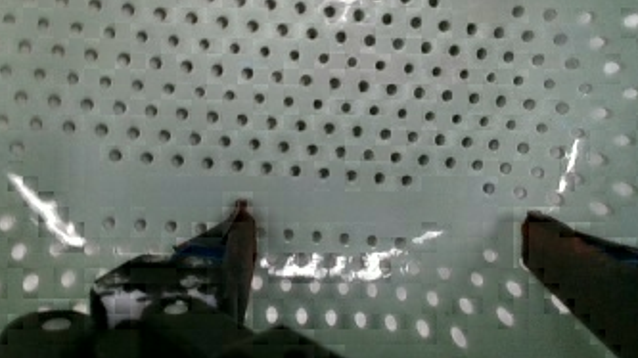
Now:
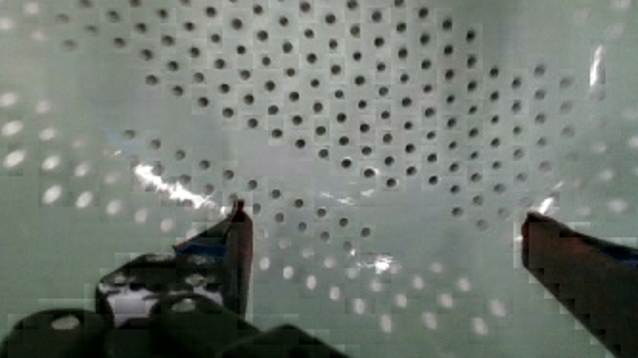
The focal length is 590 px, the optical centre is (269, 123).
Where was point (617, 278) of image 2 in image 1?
on the gripper
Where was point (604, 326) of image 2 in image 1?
on the gripper
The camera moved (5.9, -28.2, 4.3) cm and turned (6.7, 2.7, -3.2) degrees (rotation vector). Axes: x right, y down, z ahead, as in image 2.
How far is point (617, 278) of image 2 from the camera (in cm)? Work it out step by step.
Match in image 1: it moves with the camera, so can't triangulate
Estimated depth ≈ 12.8 cm
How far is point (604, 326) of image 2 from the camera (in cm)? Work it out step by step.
Match in image 1: it moves with the camera, so can't triangulate
Estimated depth ≈ 13.3 cm
